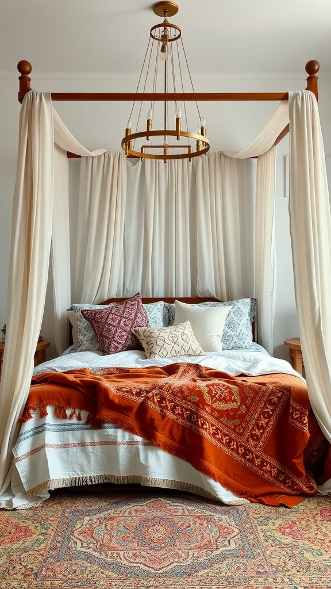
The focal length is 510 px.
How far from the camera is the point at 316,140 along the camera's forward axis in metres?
2.89

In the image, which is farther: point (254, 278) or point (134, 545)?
point (254, 278)

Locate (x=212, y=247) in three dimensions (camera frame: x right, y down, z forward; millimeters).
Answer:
(436, -441, 4719)

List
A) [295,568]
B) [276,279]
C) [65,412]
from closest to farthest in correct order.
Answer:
[295,568] < [65,412] < [276,279]

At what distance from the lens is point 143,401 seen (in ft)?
9.18

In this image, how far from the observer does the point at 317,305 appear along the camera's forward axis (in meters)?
2.78

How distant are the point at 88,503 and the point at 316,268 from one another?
179cm

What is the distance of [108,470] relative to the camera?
2.76 metres

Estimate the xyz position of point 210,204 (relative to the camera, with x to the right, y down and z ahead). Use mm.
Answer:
(413, -833, 4699)

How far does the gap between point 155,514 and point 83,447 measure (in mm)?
520

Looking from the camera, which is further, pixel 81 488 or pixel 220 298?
pixel 220 298

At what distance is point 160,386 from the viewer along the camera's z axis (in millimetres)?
2867

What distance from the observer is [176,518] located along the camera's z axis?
100 inches

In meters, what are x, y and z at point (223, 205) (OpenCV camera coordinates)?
(0.54, -0.82, 4.70)

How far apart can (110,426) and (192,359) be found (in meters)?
1.07

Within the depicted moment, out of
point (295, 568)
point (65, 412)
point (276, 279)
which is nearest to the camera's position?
point (295, 568)

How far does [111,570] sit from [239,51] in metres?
3.97

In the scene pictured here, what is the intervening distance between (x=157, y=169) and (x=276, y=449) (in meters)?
2.87

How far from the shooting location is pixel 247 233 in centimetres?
479

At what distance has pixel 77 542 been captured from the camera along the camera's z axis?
233 cm

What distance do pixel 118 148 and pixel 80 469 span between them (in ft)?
10.1

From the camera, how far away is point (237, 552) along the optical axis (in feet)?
7.33

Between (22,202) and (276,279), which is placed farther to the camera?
(276,279)
